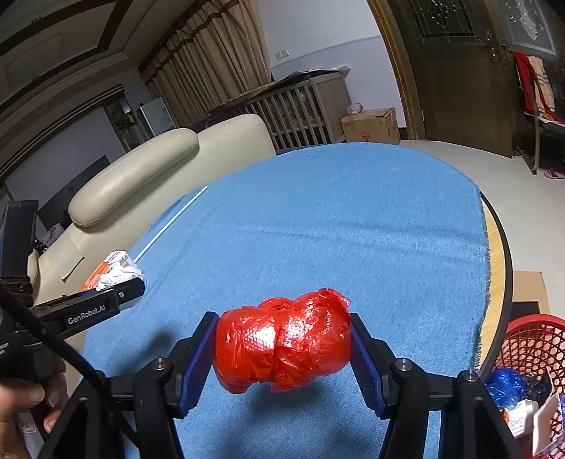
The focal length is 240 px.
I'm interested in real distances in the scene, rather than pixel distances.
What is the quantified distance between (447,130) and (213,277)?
252.5 cm

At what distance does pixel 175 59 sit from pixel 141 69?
4.023 ft

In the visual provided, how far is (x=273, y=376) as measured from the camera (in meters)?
0.083

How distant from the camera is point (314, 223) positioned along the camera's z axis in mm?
393

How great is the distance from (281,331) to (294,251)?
260 mm

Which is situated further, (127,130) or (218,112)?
(127,130)

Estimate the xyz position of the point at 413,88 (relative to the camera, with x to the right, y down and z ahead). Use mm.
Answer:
(1281, -1416, 1848)

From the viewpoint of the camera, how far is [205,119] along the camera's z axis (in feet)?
11.783

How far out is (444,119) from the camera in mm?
1806

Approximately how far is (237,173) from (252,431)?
766mm

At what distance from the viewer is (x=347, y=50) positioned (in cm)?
193.6

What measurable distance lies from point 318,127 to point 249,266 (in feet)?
6.560

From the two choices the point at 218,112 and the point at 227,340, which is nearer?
the point at 227,340

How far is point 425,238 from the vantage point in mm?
274

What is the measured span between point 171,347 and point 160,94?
4.908 meters

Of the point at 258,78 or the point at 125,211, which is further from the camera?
the point at 258,78

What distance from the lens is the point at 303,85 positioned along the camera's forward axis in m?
1.829

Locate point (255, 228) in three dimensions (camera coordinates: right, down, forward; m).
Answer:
(-0.051, -0.002, 0.451)

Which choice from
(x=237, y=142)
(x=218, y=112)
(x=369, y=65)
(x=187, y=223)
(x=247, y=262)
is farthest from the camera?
(x=218, y=112)

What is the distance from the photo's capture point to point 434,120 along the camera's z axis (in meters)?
1.913

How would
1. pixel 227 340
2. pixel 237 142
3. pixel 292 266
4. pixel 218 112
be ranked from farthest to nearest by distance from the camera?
pixel 218 112
pixel 237 142
pixel 292 266
pixel 227 340

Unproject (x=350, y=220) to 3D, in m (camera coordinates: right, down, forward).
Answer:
(0.104, -0.014, 0.363)

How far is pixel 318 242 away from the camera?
0.347m
